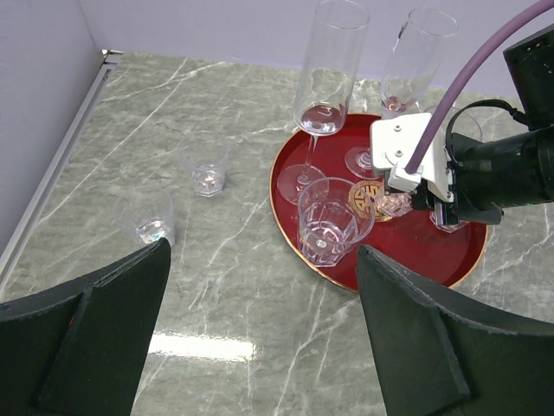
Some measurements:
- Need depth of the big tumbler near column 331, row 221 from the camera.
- That's 17.5 in.
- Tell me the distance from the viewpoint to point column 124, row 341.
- Roughly 4.2 in.
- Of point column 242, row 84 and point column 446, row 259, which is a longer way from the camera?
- I'd go with point column 242, row 84.
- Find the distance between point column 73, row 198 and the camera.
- The depth is 17.7 in.
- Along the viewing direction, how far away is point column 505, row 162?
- Point column 505, row 162 sits about 10.1 in away.
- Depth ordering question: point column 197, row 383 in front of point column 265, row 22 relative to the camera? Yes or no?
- Yes.
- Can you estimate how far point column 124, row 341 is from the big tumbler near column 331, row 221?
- My estimate is 14.2 in.
